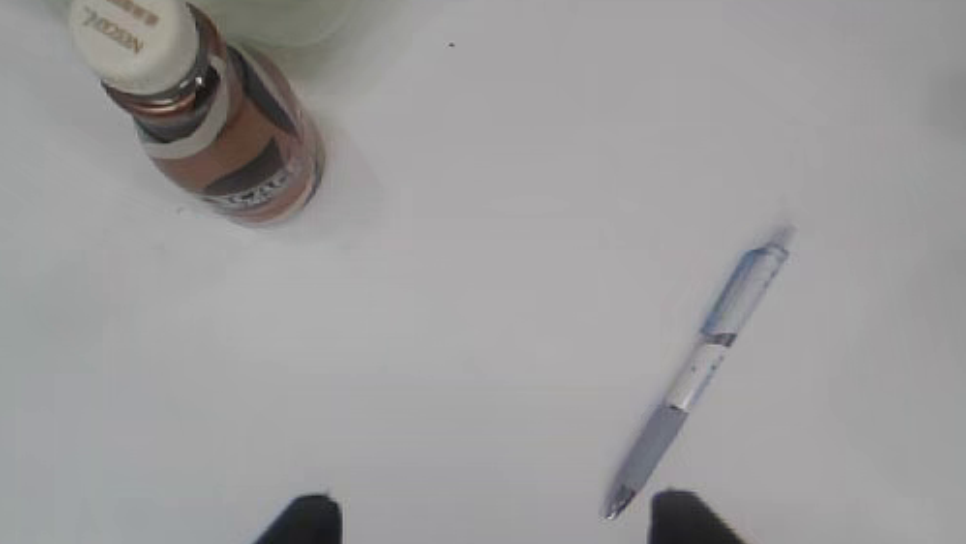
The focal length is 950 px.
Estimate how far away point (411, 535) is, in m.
0.412
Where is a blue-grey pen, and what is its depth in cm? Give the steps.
Location: (759, 264)
Edges: (605, 516), (780, 231)
Size in the image = sqrt((780 - 605)^2 + (516 - 231)^2) = 334 px
Actual size ≈ 14.7 cm
Distance from the camera = focal length * actual size / size in the image = 950 * 14.7 / 334 = 41.8 cm
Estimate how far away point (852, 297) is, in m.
0.418
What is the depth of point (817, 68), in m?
0.427
